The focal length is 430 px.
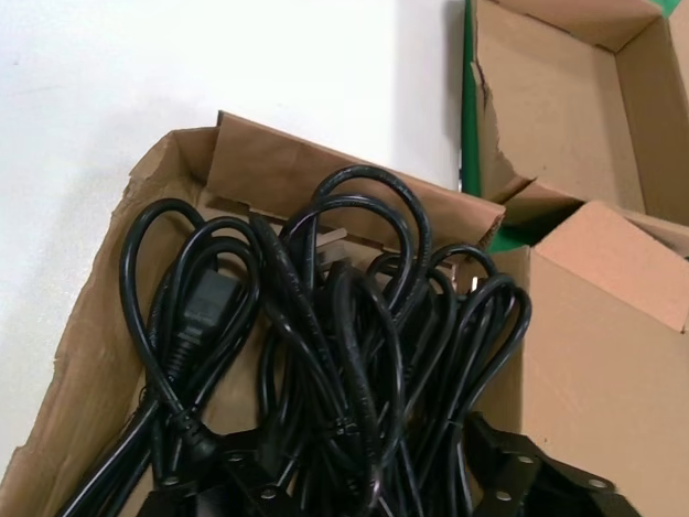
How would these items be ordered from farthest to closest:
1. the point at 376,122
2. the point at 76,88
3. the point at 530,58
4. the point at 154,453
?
the point at 530,58
the point at 376,122
the point at 76,88
the point at 154,453

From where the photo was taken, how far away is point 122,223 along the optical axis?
0.20 metres

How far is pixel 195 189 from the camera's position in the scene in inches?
9.94

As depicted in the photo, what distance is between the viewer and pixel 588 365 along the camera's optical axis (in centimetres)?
28.3

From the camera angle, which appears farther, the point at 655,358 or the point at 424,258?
the point at 655,358

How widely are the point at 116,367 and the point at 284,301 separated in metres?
0.09

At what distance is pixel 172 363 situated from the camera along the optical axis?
202 millimetres

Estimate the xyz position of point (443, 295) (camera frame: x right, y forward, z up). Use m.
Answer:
(0.055, 0.240, -0.021)

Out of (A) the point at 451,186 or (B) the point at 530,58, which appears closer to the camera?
(A) the point at 451,186

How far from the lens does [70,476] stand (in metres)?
0.18

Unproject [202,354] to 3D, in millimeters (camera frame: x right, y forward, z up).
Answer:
(-70, 213, -48)

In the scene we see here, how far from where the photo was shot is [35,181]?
0.24m

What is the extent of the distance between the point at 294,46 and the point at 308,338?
0.771ft

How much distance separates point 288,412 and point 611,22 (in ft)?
1.54

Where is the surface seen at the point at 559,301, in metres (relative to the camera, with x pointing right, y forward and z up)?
(0.141, 0.281, -0.028)

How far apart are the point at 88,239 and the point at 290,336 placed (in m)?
0.13

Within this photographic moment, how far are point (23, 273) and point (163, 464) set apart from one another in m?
0.12

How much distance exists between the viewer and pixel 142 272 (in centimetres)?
21.0

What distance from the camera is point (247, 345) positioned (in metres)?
0.24

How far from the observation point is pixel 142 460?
19.3 centimetres

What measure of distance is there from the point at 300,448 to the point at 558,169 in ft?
1.00

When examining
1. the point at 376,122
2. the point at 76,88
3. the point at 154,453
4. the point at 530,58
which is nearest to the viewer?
the point at 154,453

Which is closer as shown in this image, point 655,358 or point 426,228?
point 426,228
